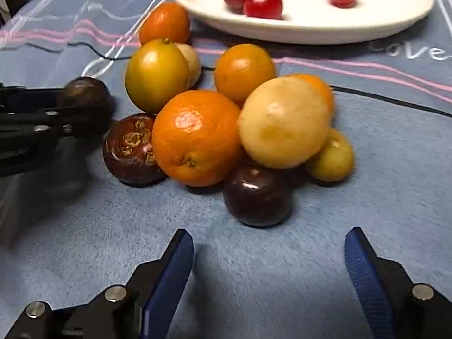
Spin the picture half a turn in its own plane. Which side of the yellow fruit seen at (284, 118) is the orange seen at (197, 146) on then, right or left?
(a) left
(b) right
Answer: b
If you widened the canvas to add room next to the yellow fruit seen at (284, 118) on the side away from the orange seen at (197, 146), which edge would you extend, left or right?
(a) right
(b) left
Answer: a
